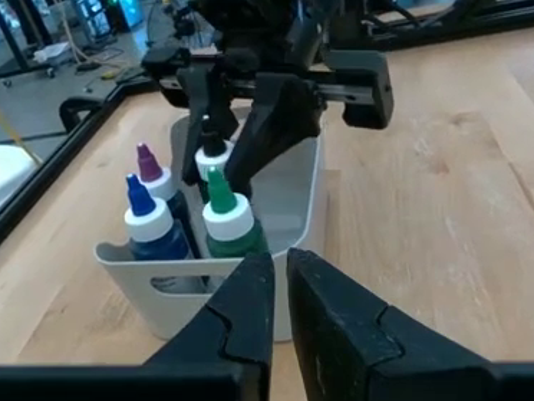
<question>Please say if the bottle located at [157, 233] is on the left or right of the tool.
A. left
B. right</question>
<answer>A</answer>
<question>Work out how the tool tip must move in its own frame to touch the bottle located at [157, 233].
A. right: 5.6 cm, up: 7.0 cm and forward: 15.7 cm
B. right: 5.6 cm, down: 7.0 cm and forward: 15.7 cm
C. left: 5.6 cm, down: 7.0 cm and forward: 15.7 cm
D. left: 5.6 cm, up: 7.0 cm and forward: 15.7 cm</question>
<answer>C</answer>
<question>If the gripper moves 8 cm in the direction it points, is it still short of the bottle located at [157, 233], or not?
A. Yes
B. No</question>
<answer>A</answer>
